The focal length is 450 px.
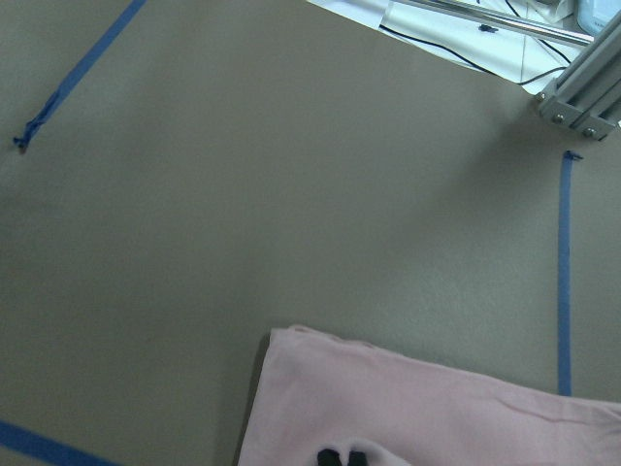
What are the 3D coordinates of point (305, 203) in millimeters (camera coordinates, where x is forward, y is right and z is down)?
(328, -4, -23)

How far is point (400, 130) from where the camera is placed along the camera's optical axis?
380 mm

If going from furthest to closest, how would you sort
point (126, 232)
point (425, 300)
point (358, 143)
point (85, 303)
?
point (358, 143) > point (425, 300) > point (126, 232) > point (85, 303)

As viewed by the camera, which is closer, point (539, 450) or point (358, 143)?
point (539, 450)

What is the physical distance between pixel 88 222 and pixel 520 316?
0.985ft

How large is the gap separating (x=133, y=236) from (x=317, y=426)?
0.163 m

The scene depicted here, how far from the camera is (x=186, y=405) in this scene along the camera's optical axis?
0.824 ft

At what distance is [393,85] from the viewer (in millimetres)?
402

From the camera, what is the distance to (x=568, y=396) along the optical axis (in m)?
0.301

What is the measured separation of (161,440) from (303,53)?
319mm

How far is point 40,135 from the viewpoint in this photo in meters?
0.306

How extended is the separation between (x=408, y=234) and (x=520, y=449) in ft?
0.510

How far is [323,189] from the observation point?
13.25 inches

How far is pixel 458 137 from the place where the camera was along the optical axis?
391 mm

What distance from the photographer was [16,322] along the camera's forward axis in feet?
0.823

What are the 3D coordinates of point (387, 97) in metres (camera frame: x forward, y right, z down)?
(0.394, 0.067, -0.121)

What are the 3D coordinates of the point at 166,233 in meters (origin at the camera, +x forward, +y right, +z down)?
(0.294, -0.094, -0.001)

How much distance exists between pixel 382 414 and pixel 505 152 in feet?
0.826

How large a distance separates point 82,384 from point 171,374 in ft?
0.151

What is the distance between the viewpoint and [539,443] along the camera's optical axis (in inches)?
11.13

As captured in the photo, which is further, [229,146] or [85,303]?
[229,146]

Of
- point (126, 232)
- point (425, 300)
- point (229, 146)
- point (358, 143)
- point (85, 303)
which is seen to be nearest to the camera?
point (85, 303)
